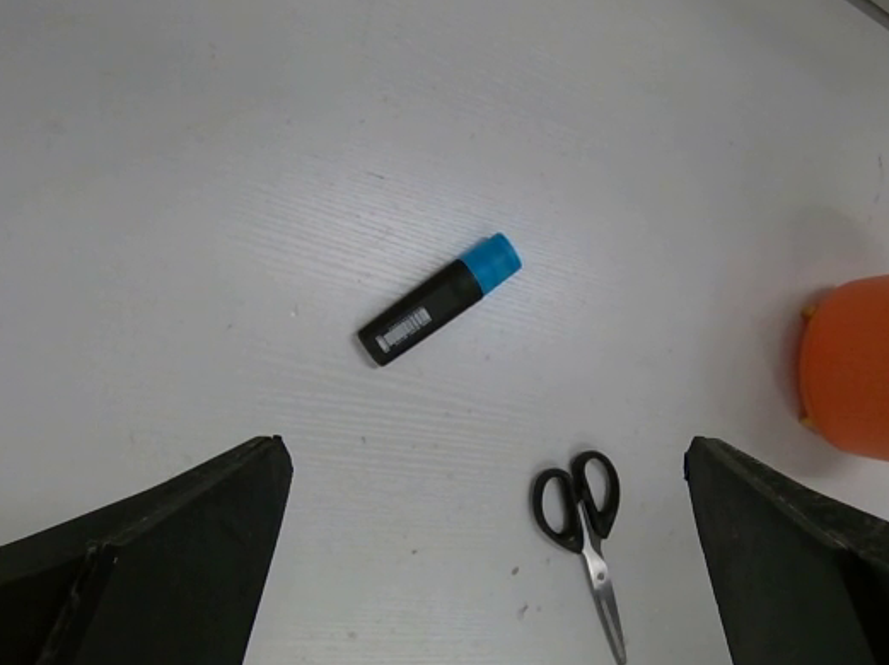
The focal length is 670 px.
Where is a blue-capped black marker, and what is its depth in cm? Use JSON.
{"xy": [468, 278], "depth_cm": 38.4}
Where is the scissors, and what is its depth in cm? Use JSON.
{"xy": [589, 520], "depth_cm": 44.4}
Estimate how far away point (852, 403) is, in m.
0.483
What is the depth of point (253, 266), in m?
0.342
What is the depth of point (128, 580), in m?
0.088
